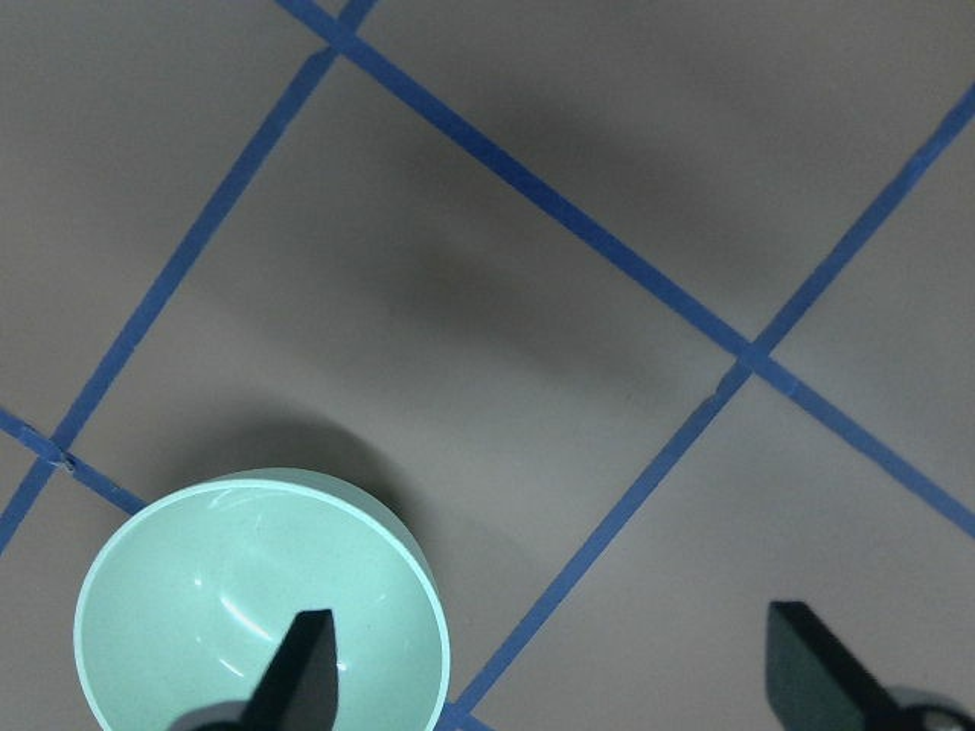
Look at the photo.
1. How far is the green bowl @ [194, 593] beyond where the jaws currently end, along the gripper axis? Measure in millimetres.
158
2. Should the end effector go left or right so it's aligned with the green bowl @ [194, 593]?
left
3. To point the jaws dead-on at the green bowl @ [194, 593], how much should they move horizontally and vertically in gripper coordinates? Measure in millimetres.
left 151; down 65
